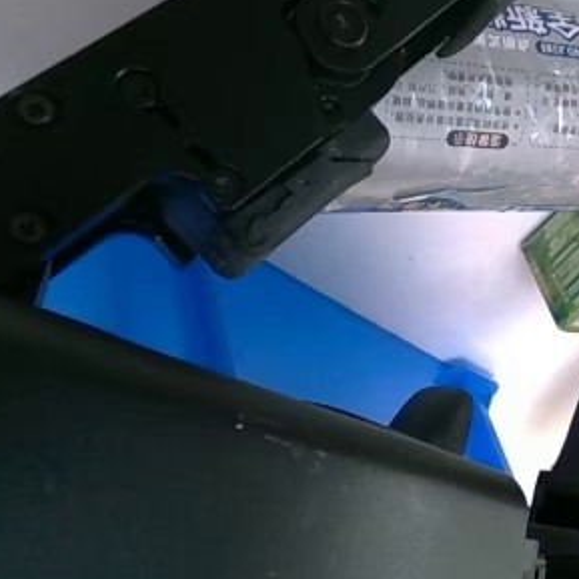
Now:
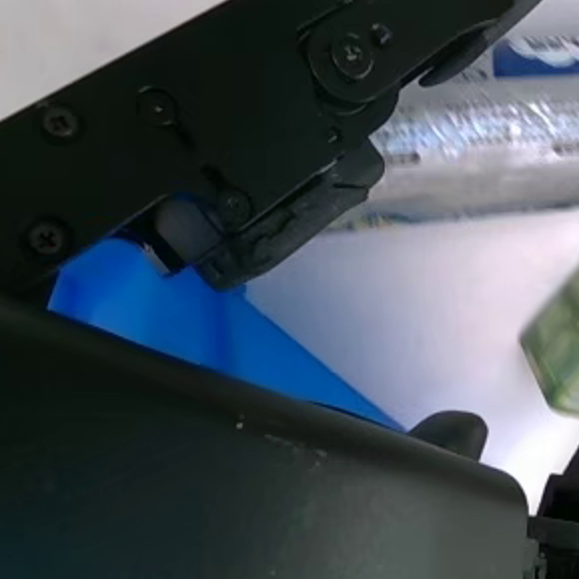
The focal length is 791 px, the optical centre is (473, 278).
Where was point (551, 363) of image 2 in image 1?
[561, 280]
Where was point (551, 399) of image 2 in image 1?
[561, 320]
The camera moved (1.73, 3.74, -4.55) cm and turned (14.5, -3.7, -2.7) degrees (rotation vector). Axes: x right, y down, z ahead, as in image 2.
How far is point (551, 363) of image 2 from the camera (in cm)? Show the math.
In image 1: (561, 280)
Lens distortion: small
Without the rotation = (561, 280) rotated by (-14.5, 3.7, 2.7) degrees = (612, 491)
Parallax in y = 491 - 363 = 128 px
Pixels from centre = 491 - 278 = 213 px
Depth = (focal length × move down - pixels from centre × move ahead) / parallax = (791 × 3.74 - 213 × (-4.55)) / 128 = (2958.34 - (-969.15)) / 128 = 3927.49 / 128 = 30.7 cm
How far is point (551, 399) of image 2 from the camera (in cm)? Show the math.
In image 1: (561, 320)
Lens distortion: small
Without the rotation = (561, 320) rotated by (-14.5, 3.7, 2.7) degrees = (612, 535)
Parallax in y = 535 - 399 = 136 px
Pixels from centre = 535 - 278 = 257 px
Depth = (focal length × move down - pixels from centre × move ahead) / parallax = (791 × 3.74 - 257 × (-4.55)) / 136 = (2958.34 - (-1169.35)) / 136 = 4127.69 / 136 = 30.4 cm
